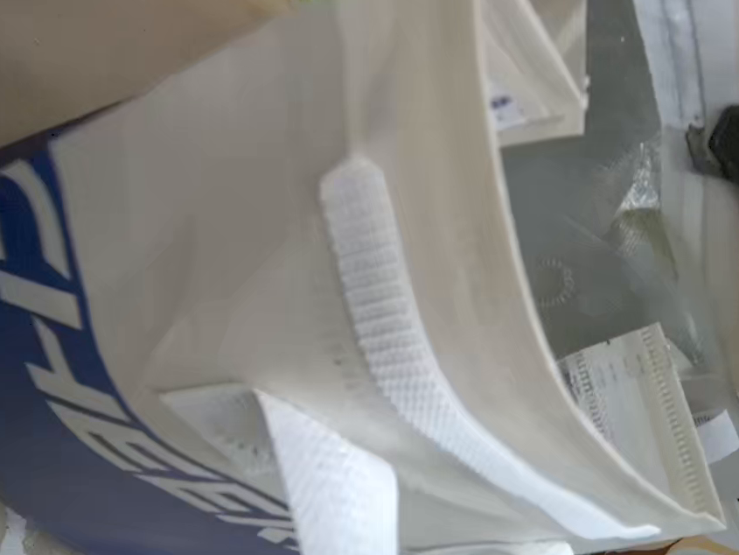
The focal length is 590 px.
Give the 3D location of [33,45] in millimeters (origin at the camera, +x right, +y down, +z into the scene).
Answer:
(-206, -131, 386)

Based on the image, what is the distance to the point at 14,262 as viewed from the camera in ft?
0.369

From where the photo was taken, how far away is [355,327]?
2.74 inches

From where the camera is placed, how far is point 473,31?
57mm

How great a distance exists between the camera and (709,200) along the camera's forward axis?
208mm

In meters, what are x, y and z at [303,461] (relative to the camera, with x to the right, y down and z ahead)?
(-0.008, 0.023, 0.075)

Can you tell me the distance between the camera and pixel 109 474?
156 mm

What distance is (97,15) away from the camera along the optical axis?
43.7 cm

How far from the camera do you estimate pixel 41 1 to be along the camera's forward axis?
405 millimetres

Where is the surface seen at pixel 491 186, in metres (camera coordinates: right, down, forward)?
(0.012, -0.008, 0.060)

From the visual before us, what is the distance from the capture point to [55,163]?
9.0 centimetres

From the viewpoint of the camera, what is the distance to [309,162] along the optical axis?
0.218 ft
